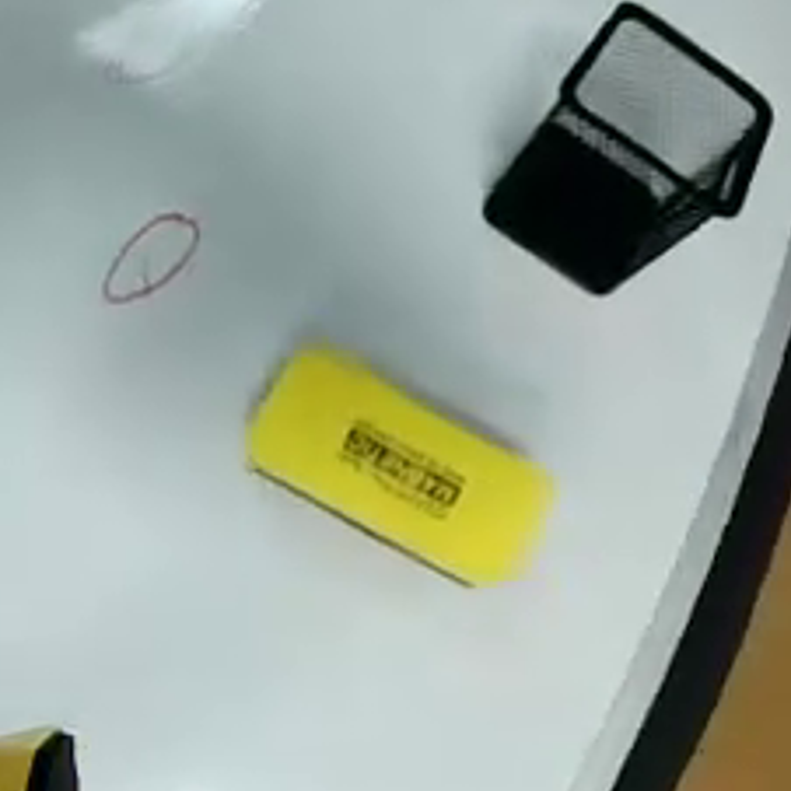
- Along its longest axis, how long is the eraser @ (x=397, y=467) in centimetres? No need to be exact. Digits only.
= 11
- What would you say the width of the eraser @ (x=397, y=467) is in centimetres? No need to be exact. Digits only.
= 5
- distance the eraser @ (x=397, y=467) and the holder @ (x=624, y=145)
I need it in centimetres. No need to be exact. Digits only.
= 14
